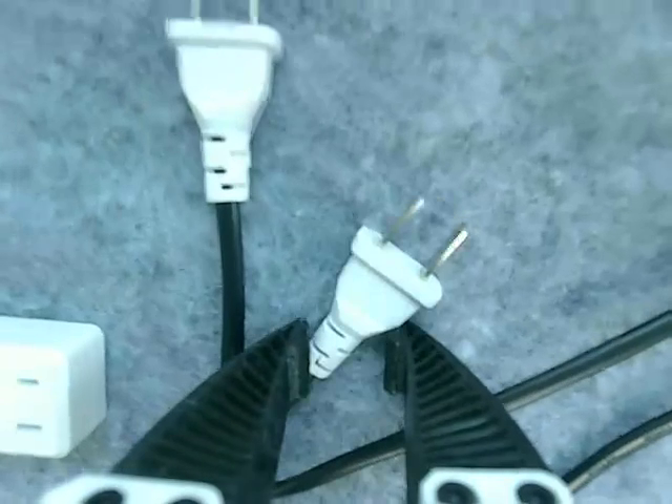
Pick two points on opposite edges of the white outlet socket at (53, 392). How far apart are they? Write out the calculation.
Actual size ≈ 3.6 cm
Edge pixels: (53, 320), (53, 457)
Size in pixels = 457 - 320 = 137 px
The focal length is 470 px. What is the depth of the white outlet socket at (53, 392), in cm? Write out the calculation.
Depth = focal length * actual size / size in pixels = 470 * 3.6 / 137 = 12.4 cm
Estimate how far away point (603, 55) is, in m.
0.12
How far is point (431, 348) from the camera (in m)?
0.11
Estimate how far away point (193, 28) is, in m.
0.11
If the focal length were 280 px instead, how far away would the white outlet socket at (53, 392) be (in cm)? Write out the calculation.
Depth = focal length * actual size / size in pixels = 280 * 3.6 / 137 = 7.4 cm
